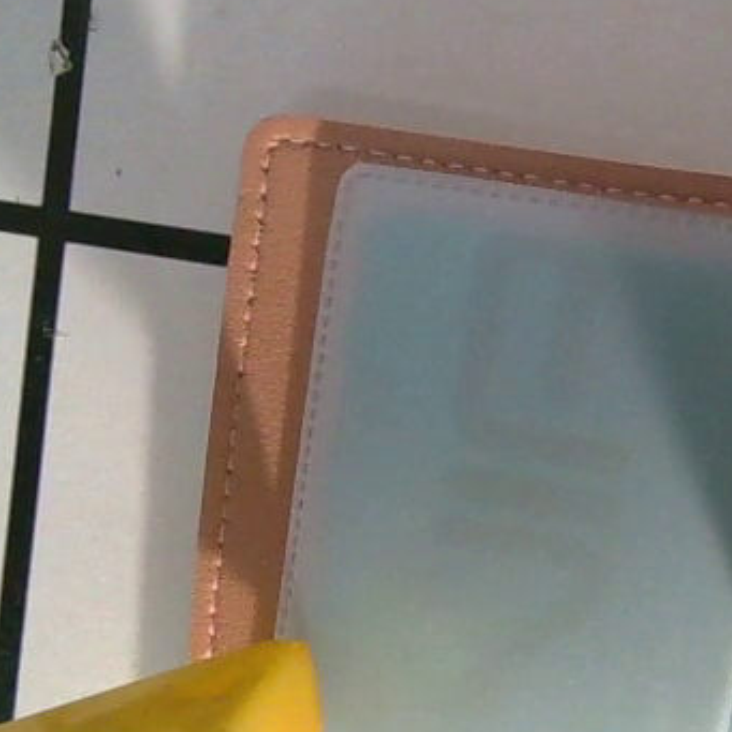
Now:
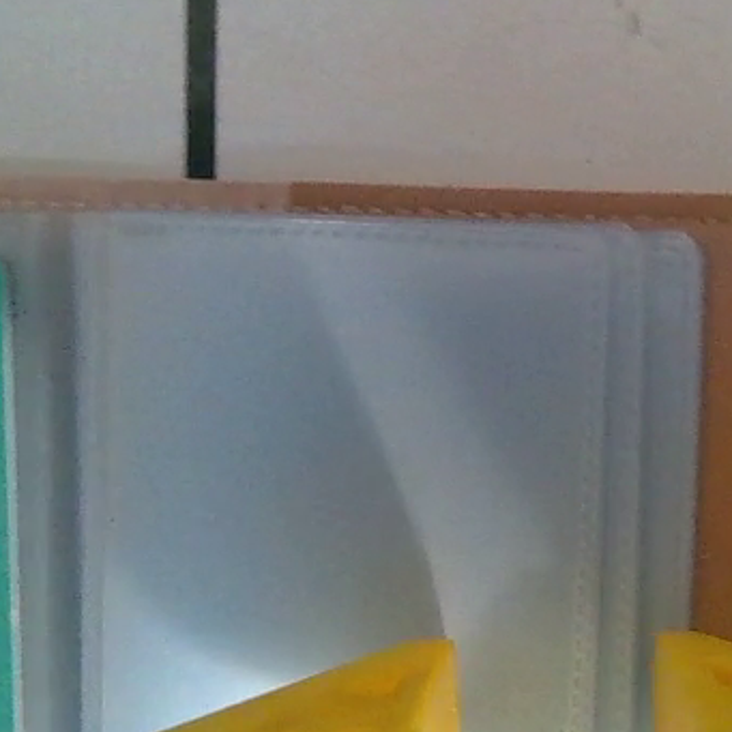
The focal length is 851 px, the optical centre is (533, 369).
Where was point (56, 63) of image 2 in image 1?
[716, 153]
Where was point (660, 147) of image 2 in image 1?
out of view
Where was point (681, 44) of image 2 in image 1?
out of view
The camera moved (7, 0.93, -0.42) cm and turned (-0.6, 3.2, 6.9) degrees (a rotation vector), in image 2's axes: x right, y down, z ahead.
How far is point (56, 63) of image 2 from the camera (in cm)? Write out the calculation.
Same point in image 1: (716, 153)
Lens distortion: small
Corrected for the turn = (716, 153) rotated by (0.6, -3.2, -6.9) degrees = (640, 128)
Disparity in x = 640 - 56 = 584 px
Pixels from centre = 640 - 533 = 107 px
Depth = (focal length × move right - pixels from centre × move ahead) / disparity = (851 × 7 - 107 × (-0.42)) / 584 = (5957 - (-44.94)) / 584 = 6001.94 / 584 = 10.3 cm
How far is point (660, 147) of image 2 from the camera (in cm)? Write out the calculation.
Same point in image 1: out of view, so can't triangulate
Depth by eye ≈ 9.7 cm
